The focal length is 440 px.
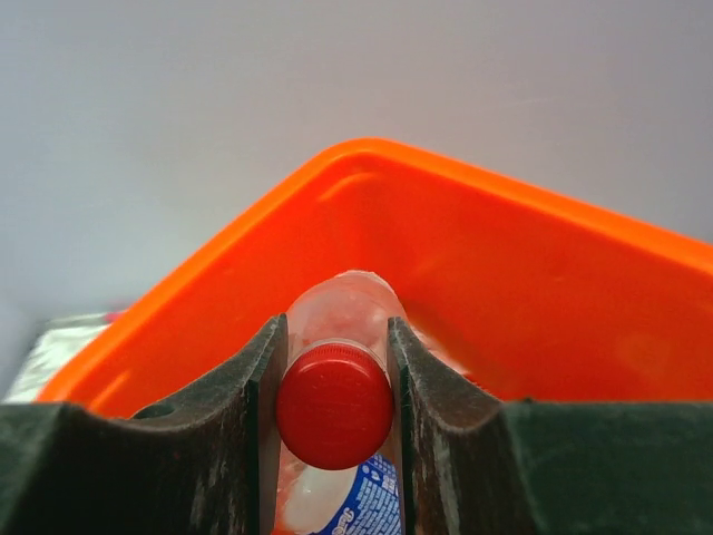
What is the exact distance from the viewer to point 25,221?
2.117 ft

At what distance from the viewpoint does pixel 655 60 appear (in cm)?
41.6

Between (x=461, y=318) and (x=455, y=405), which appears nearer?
(x=455, y=405)

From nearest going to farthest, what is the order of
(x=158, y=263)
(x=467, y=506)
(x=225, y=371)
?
(x=467, y=506)
(x=225, y=371)
(x=158, y=263)

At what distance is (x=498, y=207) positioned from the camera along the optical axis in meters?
0.28

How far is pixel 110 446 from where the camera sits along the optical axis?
4.4cm

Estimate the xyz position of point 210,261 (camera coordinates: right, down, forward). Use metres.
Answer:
(-0.098, -0.006, 0.286)

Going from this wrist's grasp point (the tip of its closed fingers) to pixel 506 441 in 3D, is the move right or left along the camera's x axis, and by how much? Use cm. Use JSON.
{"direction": "right", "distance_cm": 1.9}

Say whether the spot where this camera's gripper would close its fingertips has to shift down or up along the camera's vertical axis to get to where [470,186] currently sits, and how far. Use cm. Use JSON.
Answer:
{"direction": "up", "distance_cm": 7.4}

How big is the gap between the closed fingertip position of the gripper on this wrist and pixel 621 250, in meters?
0.17

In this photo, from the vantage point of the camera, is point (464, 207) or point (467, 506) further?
point (464, 207)

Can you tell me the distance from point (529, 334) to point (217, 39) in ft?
1.30

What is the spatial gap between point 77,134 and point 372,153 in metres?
0.41

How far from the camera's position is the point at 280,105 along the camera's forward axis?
1.569 feet

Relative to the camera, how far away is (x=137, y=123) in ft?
1.66

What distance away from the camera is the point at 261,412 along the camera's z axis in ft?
0.31

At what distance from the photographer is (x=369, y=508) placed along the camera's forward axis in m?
0.20

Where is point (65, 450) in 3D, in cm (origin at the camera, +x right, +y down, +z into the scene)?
(-2.6, 1.6, 3.9)

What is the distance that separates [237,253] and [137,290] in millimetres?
567

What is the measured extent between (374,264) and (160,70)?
308mm

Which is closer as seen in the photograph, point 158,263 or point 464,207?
point 464,207

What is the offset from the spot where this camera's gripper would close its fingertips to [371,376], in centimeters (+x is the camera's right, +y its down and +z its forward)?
(0.9, 0.8, -3.4)

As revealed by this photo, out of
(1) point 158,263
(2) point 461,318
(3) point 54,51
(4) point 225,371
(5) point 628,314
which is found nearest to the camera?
(4) point 225,371

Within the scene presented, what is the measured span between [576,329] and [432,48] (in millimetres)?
295

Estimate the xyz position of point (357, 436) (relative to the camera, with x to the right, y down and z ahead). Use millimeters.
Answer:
(-1, 43, 114)

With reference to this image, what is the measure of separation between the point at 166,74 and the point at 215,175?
0.14 meters

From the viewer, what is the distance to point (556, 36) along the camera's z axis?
40.4 centimetres
